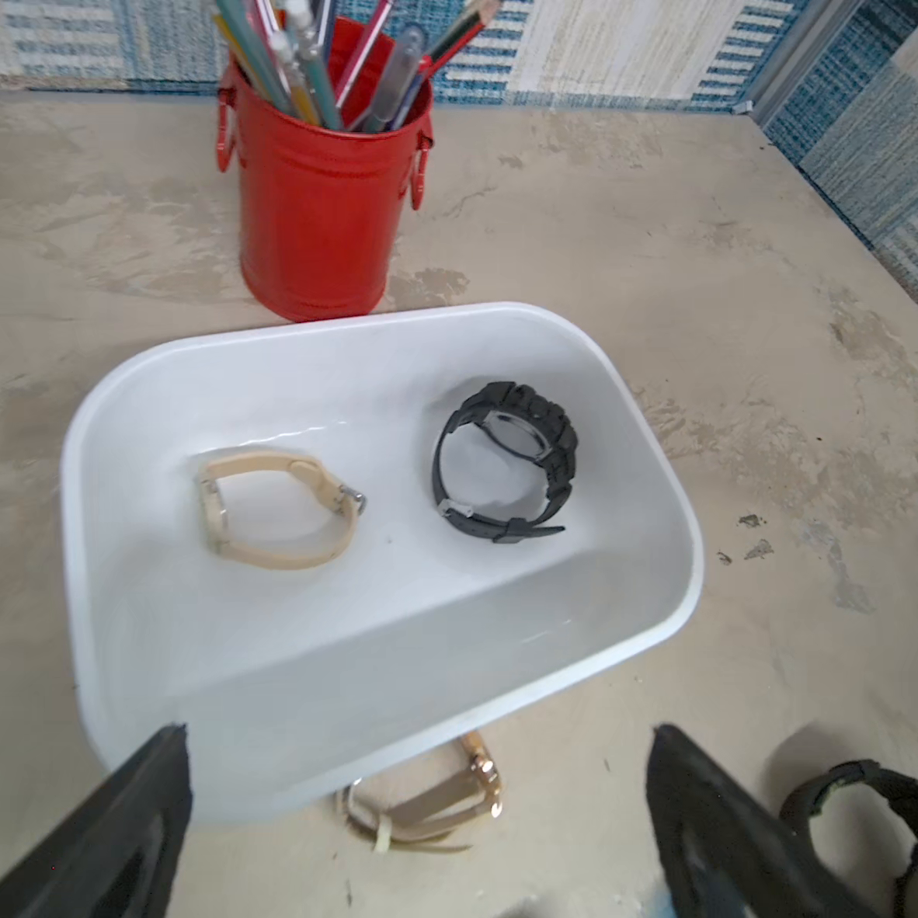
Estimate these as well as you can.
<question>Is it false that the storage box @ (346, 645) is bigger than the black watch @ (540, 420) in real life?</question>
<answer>No.</answer>
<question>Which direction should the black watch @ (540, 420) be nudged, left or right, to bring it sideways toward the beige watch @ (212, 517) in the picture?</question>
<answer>Left.</answer>
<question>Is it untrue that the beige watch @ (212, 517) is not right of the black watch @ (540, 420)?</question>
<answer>No.</answer>
